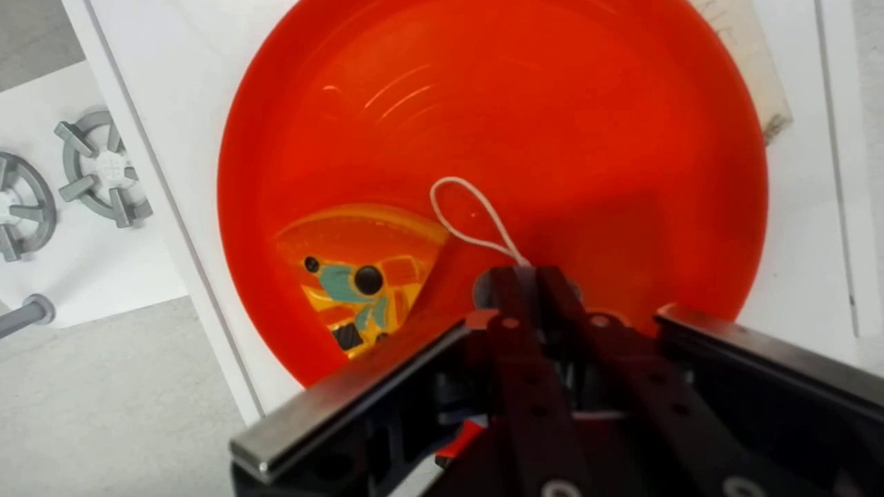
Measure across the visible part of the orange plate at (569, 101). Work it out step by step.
True size ≈ 17.8 cm
Opposite edges: (219, 206), (756, 120)
Size in the image = sqrt((756 - 219)^2 + (206 - 120)^2) = 544 px
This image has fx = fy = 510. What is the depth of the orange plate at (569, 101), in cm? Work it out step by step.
Distance = focal length * true size / size in the image = 510 * 17.8 / 544 = 16.7 cm
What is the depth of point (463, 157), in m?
0.184
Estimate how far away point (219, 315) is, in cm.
21.8
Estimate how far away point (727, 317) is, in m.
0.167
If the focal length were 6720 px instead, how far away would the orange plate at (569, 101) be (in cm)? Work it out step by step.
Distance = focal length * true size / size in the image = 6720 * 17.8 / 544 = 219.9 cm
